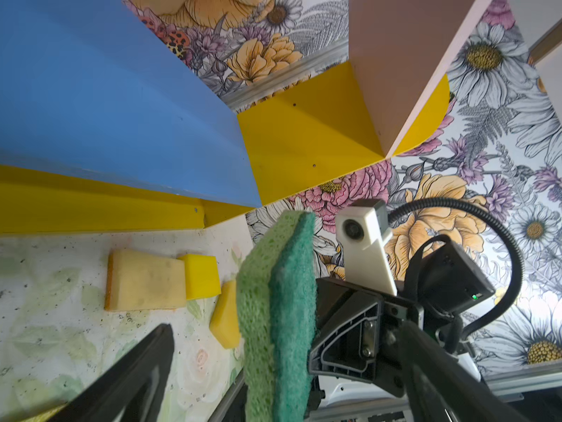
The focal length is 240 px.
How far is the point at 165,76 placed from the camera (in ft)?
0.96

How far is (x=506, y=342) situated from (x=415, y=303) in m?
0.74

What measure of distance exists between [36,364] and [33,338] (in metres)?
0.02

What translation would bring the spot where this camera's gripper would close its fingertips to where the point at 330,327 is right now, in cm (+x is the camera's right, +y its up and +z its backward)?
(3.5, -3.3, -8.1)

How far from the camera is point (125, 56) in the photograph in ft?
0.76

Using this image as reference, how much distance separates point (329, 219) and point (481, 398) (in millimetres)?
737

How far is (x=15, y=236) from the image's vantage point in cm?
23.1

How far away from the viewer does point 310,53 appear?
0.78 metres

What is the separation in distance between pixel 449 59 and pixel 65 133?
0.27 m

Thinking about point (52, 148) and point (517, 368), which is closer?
point (52, 148)

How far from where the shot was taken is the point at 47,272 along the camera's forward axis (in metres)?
0.25

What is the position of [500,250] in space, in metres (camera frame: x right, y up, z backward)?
(0.626, -0.106, -0.662)

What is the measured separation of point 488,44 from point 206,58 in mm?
828

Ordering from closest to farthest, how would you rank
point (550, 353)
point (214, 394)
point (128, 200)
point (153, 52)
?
point (153, 52) → point (128, 200) → point (214, 394) → point (550, 353)

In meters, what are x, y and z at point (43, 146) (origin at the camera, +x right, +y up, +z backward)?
(-0.138, 0.035, -0.140)

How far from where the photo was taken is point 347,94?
45.4 cm

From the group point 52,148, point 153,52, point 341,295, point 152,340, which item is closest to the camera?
point 152,340

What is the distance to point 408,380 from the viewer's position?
0.09 metres

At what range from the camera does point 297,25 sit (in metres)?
0.65

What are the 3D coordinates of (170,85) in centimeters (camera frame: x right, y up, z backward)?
(-13.7, 14.6, -29.6)

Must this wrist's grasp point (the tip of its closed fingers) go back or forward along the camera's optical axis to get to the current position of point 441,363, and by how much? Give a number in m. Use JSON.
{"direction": "back", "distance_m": 0.021}

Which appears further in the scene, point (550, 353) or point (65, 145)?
point (550, 353)

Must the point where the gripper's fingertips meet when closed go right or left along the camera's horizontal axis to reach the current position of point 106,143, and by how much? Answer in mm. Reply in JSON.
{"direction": "left", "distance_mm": 133}

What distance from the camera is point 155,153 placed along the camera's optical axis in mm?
230

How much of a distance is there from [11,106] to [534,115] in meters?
1.02

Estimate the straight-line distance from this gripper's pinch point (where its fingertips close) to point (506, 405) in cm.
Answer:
6.6

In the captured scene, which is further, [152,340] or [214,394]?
[214,394]
